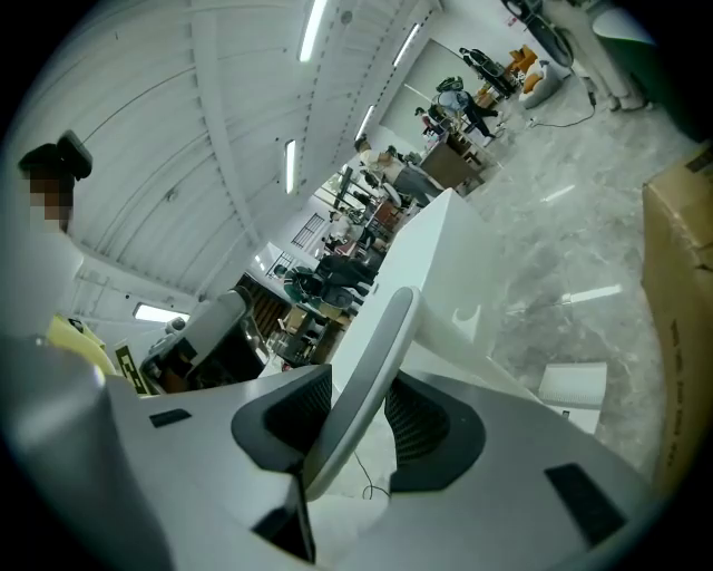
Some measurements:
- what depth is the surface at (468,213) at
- 38.2 in
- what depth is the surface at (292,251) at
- 152.7 in
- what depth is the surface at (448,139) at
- 65.3 in
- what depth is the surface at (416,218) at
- 53.1 in
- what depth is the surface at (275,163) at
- 100.2 in
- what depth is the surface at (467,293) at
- 30.2 in
